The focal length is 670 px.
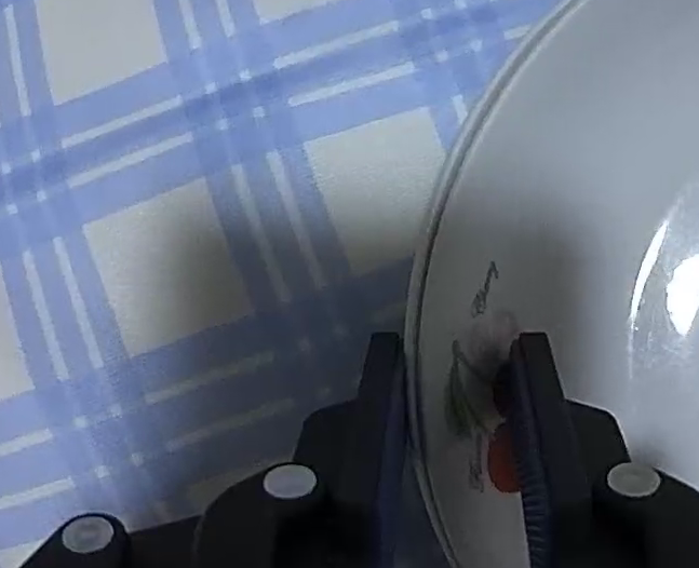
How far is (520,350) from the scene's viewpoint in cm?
11.0

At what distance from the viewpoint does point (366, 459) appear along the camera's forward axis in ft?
0.292

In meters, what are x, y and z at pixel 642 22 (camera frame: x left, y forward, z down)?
(-0.055, 0.110, -0.049)

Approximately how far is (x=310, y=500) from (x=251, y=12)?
10.3 centimetres

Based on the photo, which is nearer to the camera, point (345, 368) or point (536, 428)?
point (536, 428)

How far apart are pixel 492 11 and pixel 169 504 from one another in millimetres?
127

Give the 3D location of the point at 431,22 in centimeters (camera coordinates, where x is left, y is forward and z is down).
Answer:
(-1.7, 13.7, -5.7)

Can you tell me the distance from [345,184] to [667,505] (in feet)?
0.293

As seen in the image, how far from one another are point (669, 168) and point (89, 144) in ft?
0.404

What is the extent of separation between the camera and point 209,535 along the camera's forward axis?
73 mm

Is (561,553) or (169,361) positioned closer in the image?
(561,553)

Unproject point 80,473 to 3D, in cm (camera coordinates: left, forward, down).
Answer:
(5.8, 13.0, 4.1)

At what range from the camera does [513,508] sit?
0.377 feet

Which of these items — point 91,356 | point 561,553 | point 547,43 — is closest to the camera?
point 561,553

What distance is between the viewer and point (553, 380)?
10.1 centimetres

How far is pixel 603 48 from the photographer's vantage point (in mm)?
112

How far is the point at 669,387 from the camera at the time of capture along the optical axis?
0.129m

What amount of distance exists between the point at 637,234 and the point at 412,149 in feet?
0.166

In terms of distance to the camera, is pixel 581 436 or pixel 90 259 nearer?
pixel 581 436

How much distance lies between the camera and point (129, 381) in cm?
13.2

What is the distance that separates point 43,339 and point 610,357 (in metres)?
0.118

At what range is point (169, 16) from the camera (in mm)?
136

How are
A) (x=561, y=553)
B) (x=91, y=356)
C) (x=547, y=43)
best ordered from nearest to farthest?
(x=561, y=553), (x=547, y=43), (x=91, y=356)
